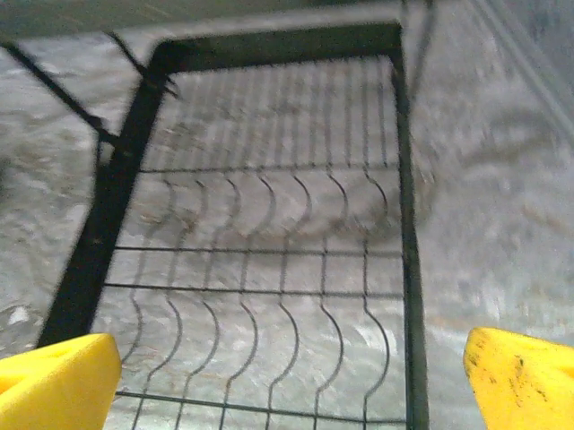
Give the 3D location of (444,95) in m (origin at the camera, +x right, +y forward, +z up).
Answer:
(0.174, 0.387, 0.134)

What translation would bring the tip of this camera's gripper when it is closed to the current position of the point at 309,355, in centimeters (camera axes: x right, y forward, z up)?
(1.7, 20.4, -8.4)

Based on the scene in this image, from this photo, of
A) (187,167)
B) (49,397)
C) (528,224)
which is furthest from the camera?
(187,167)

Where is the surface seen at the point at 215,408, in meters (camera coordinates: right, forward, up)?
(-0.061, 0.292, -0.163)

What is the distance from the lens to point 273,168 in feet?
1.26

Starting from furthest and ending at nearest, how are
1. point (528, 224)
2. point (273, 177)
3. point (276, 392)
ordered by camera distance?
1. point (273, 177)
2. point (528, 224)
3. point (276, 392)

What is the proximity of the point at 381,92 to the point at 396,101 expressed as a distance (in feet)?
0.07

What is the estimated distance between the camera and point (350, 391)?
0.28 metres

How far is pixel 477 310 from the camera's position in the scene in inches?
11.41

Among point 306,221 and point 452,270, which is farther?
point 306,221

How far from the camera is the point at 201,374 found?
0.31 m

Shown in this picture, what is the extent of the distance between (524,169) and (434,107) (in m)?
0.11

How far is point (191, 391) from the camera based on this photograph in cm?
30.1

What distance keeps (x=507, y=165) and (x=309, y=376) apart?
10.76 inches

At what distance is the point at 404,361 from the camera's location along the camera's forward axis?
0.927 ft

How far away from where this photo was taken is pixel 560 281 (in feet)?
0.95

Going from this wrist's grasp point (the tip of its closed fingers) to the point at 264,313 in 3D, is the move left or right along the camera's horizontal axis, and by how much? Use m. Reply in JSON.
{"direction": "left", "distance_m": 0.023}

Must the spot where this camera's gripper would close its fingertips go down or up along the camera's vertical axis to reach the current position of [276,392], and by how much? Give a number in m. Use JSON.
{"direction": "down", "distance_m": 0.112}

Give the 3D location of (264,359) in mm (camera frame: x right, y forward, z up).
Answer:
(-21, 302, -125)

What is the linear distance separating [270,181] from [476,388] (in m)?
0.31

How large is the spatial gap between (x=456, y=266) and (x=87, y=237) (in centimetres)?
32.8

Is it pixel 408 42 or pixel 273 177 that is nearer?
pixel 273 177

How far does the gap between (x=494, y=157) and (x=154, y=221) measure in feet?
1.18

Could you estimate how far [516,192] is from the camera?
0.33 m

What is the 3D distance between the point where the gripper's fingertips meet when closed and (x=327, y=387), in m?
0.22

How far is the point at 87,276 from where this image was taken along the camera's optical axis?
0.31 meters
